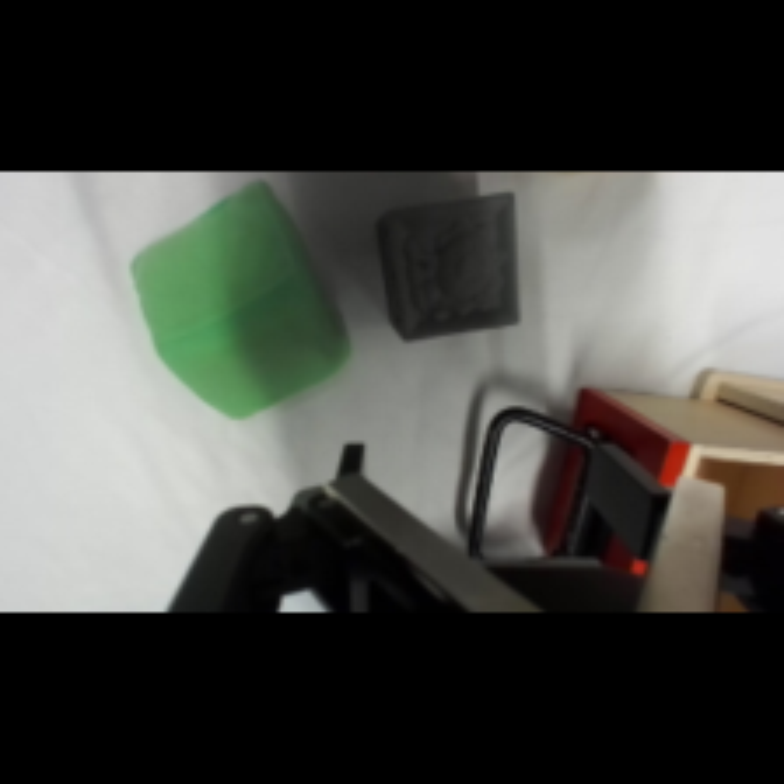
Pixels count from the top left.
The real-world width of the green block at pixel x=232, y=302 is close to 7.5 cm.
